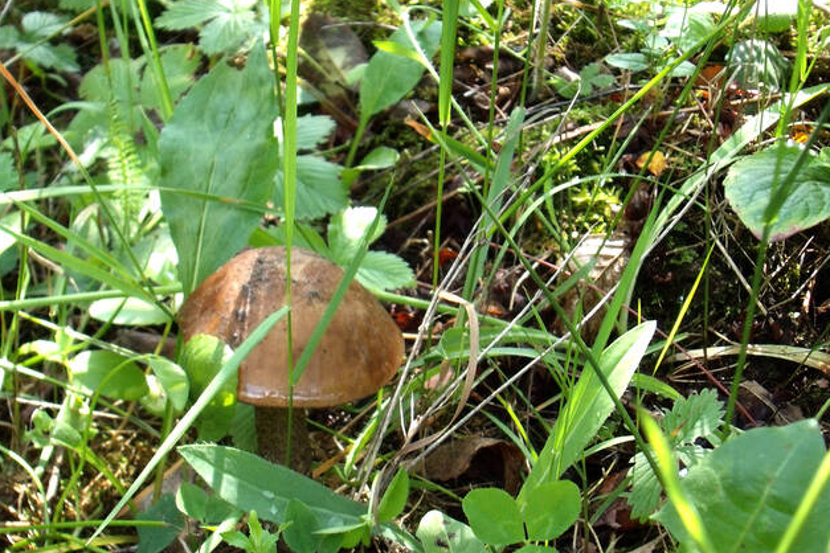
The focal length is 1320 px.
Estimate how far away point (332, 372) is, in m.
0.436
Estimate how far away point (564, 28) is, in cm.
57.2
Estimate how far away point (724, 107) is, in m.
0.508
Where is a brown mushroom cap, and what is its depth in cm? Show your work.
Pixel: (313, 290)
Edges: (199, 287), (397, 369)
Apparent size = √((397 − 199)² + (369 − 287)²) = 214 px
Physical size ≈ 7.2 cm
Distance = focal length × physical size ÷ apparent size = 1320 × 7.2 ÷ 214 = 44.4 cm
